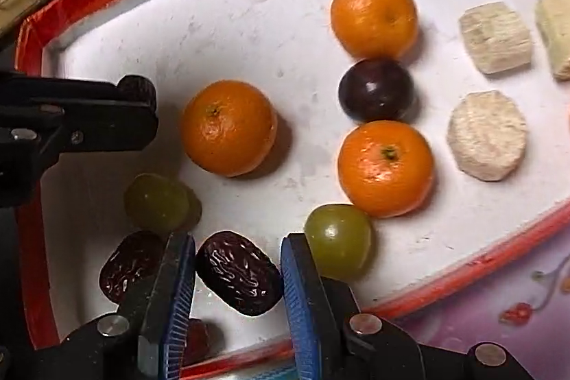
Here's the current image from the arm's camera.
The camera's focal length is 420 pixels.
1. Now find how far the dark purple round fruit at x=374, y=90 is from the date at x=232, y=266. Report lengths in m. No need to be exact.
0.08
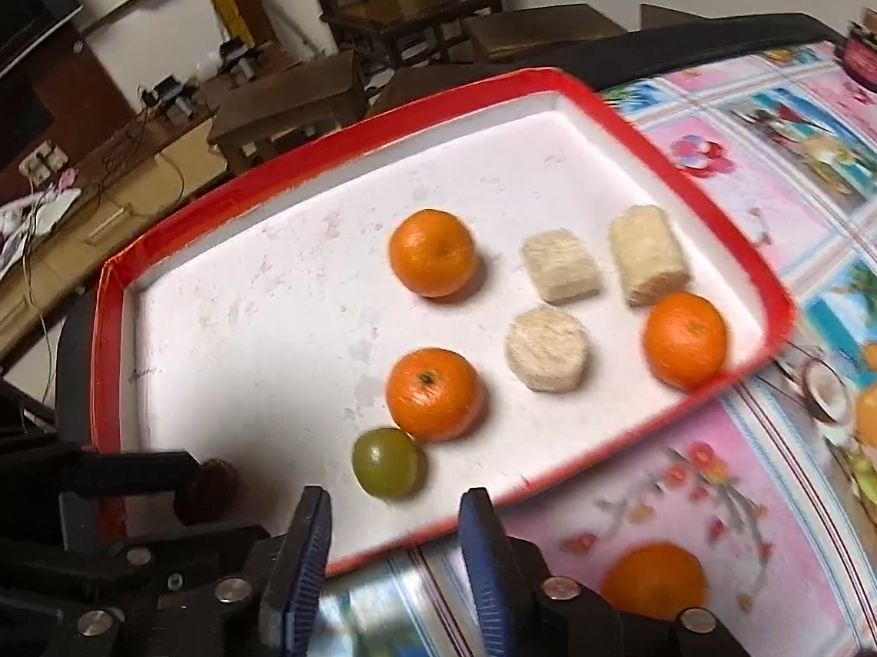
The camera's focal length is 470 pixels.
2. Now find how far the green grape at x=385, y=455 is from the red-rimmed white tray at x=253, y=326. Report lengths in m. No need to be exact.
0.11
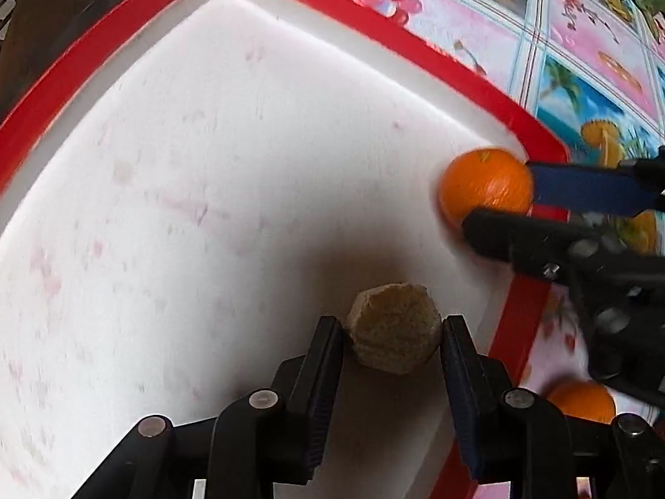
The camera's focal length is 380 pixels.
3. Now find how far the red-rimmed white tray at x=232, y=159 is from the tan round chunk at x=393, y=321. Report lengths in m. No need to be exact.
0.09
